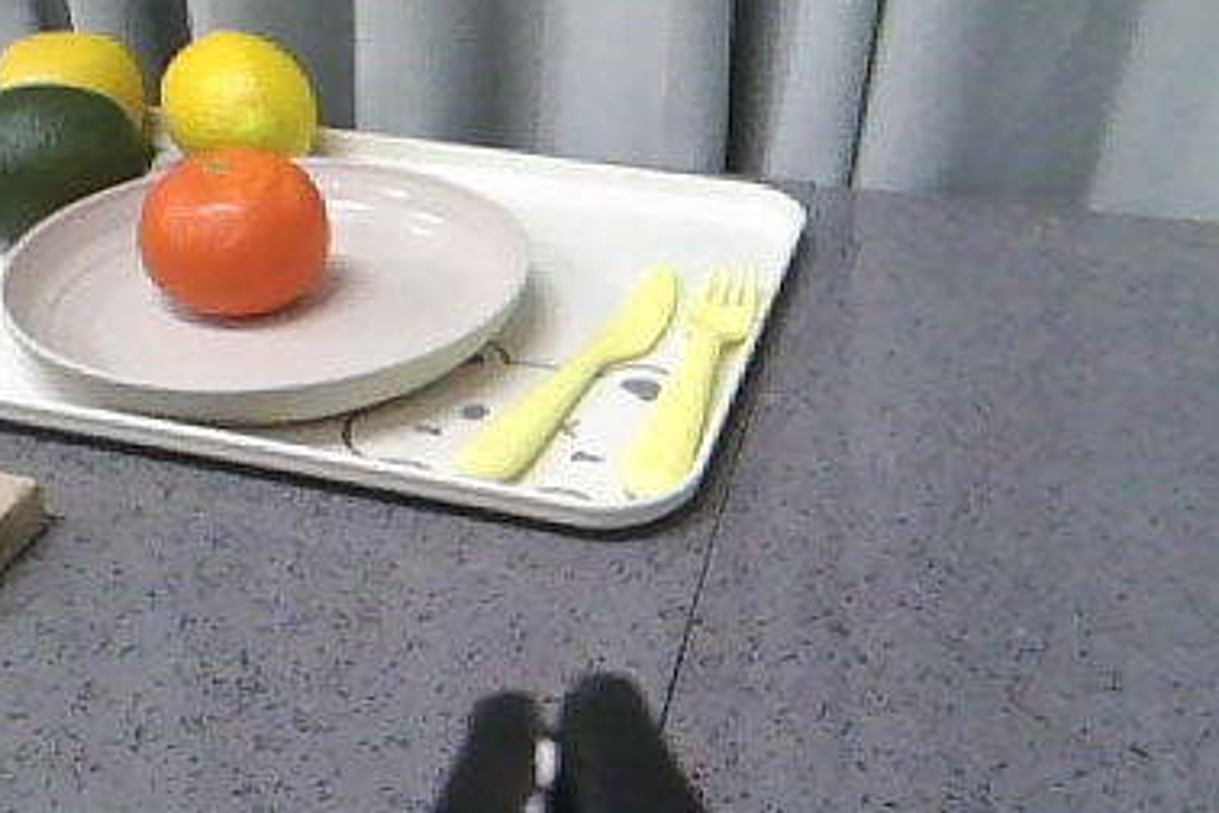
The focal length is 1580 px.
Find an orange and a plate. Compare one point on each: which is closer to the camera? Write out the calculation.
Orange: pixel (237, 237), depth ≈ 58.1 cm
Plate: pixel (430, 262), depth ≈ 66.5 cm
Comparison: 58.1 < 66.5
Answer: orange
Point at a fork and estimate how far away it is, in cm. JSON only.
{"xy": [730, 295], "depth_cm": 62.8}
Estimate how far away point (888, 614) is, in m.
0.468
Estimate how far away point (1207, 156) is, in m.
0.730
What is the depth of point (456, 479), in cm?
50.9
